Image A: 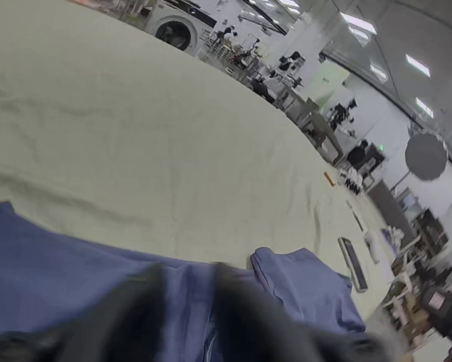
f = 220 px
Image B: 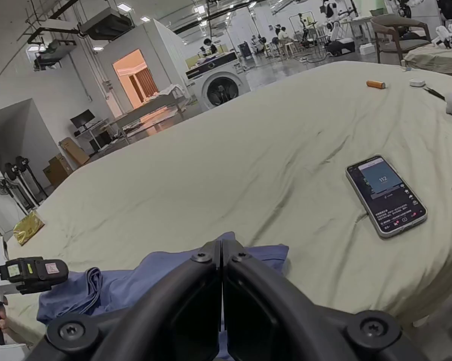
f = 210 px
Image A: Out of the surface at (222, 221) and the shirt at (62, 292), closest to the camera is the shirt at (62, 292).
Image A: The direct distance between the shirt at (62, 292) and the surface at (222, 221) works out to 20.5 cm.
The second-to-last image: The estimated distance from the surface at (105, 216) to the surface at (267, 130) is 66.8 cm.
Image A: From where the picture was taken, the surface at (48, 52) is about 24.3 cm away.
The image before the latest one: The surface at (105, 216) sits 16.5 cm from the camera.
